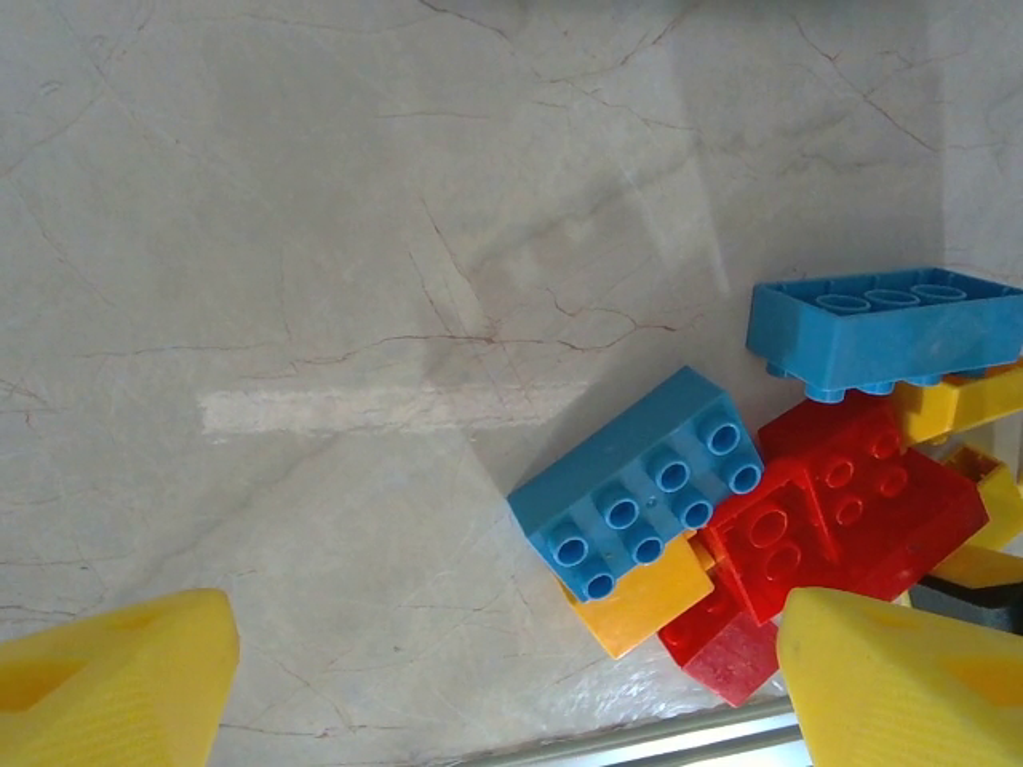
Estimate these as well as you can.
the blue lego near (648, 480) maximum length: 62 mm
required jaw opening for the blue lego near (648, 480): 35 mm
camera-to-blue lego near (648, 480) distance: 162 mm
